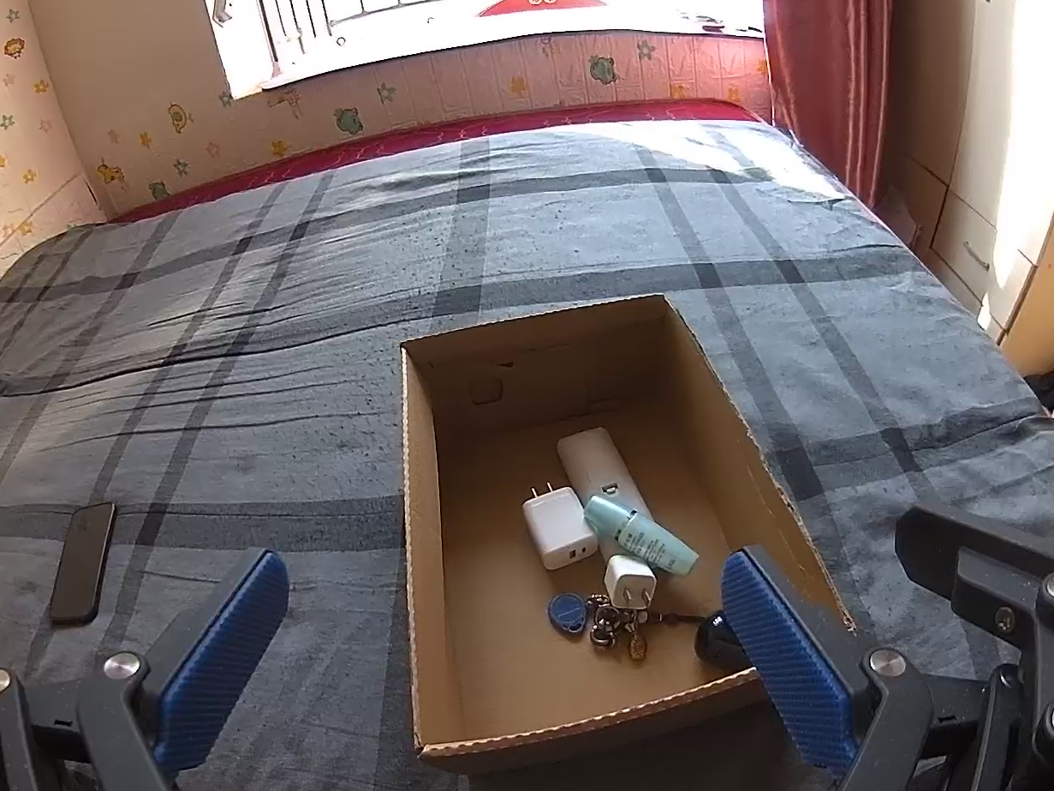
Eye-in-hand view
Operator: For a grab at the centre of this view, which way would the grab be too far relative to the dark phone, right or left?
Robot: right
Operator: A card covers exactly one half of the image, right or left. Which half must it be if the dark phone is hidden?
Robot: left
